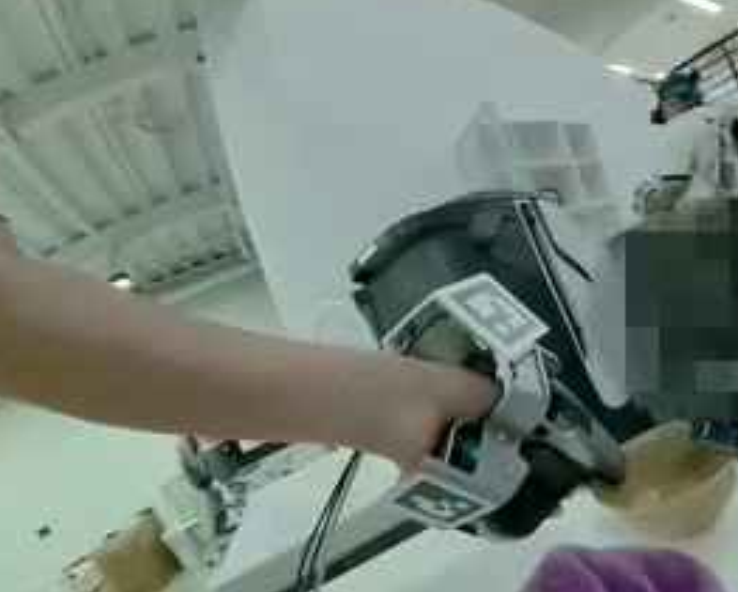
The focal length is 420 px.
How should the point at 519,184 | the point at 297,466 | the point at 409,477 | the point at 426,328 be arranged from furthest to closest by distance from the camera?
the point at 519,184 > the point at 297,466 > the point at 426,328 > the point at 409,477

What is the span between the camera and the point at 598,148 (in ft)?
9.139

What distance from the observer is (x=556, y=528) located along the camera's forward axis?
30.2cm

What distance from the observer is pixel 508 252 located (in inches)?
46.64

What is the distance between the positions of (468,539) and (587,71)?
369.3 cm

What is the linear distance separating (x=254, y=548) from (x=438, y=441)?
0.490 metres

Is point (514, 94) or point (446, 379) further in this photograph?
point (514, 94)

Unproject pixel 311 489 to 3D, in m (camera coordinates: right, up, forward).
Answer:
(-0.130, -0.356, 0.803)

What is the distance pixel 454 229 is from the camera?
1.167 metres

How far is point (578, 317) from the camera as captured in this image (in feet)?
3.942

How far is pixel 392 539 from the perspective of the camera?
531 millimetres

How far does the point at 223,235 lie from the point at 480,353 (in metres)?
4.345

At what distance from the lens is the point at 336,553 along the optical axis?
20.41 inches

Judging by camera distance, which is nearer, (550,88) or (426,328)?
(426,328)

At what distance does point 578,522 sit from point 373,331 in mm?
1244

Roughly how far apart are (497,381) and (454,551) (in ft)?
0.696

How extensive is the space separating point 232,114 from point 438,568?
1731 millimetres

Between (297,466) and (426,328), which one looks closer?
(426,328)

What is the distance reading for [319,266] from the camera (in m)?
1.604

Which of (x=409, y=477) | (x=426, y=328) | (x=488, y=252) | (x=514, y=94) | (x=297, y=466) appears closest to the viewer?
(x=409, y=477)

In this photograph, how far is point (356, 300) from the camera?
154.9cm

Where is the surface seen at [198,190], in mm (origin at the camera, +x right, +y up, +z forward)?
(-1320, 837, 3628)

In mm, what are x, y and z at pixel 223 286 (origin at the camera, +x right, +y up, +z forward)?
(-1392, 131, 4503)
